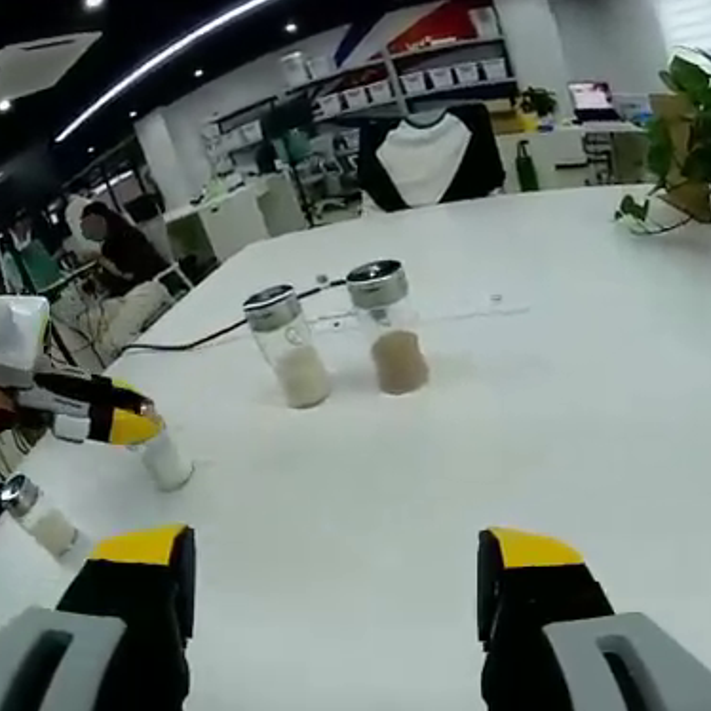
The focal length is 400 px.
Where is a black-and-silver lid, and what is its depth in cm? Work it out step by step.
Position in the image: (375, 286)
Edge pixels: (348, 292), (405, 277)
Size in pixels = √((405 − 348)² + (292 − 277)²) = 59 px
Actual size ≈ 5.2 cm
Distance = focal length × actual size / size in pixels = 400 × 5.2 / 59 = 35.3 cm
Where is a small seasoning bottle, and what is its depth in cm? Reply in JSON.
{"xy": [38, 516], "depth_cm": 29.4}
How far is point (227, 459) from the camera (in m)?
0.386
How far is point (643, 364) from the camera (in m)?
0.306
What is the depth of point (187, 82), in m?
4.397
